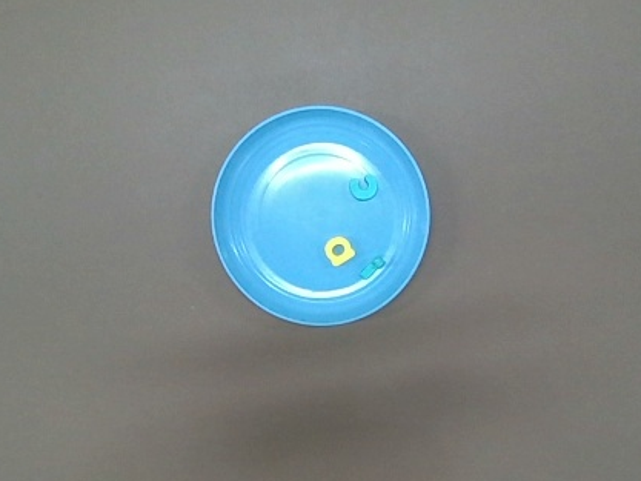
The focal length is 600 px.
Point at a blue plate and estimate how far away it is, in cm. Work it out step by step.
Pixel: (268, 225)
Edges: (211, 216), (431, 216)
Span in pixels = 431 - 211 = 220 px
True span ≈ 19.9 cm
Distance = focal length * true span / span in pixels = 600 * 19.9 / 220 = 54.3 cm
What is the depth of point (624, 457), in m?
0.61
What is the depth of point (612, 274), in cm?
57.8
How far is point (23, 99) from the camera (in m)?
0.54
